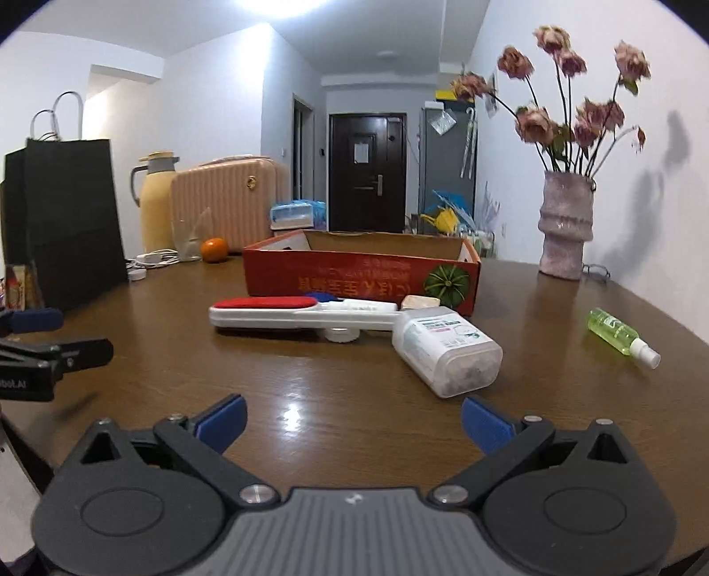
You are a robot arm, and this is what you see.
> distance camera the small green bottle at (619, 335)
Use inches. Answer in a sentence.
The small green bottle at (619, 335) lies at roughly 11.9 inches from the camera.
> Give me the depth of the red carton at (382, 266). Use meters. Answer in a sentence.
From where the picture was taken, the red carton at (382, 266) is about 0.411 meters away.
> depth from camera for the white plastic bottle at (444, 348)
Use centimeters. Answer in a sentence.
Relative to the camera, the white plastic bottle at (444, 348) sits at a depth of 23.8 centimeters.
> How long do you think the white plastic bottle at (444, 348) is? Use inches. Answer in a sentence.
The object referred to as the white plastic bottle at (444, 348) is roughly 3.9 inches long.
